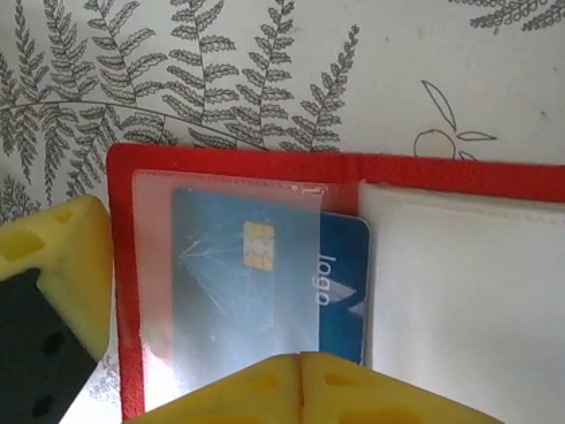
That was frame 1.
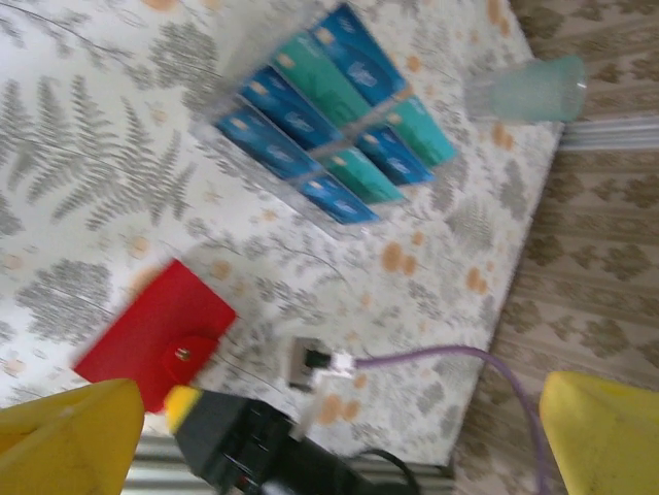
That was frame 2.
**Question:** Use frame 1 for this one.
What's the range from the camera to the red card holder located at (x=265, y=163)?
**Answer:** 12.6 cm

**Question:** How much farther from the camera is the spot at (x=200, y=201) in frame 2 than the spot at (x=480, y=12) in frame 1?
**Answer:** 24.5 cm

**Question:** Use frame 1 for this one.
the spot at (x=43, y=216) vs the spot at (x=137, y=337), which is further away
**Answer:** the spot at (x=137, y=337)

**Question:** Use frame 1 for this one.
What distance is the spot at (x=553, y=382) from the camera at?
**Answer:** 10.0 cm

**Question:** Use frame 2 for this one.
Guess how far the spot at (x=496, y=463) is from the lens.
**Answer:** 69.7 cm

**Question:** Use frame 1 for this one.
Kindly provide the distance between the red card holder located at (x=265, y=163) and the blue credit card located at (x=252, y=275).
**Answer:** 2.8 cm

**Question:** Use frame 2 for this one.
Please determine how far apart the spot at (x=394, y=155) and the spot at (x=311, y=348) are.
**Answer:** 18.8 cm

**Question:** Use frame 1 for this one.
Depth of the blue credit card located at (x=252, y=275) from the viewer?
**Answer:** 13.2 cm

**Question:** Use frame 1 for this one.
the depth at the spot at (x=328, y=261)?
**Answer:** 11.8 cm

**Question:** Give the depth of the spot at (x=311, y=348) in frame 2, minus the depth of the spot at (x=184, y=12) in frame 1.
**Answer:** 18.5 cm

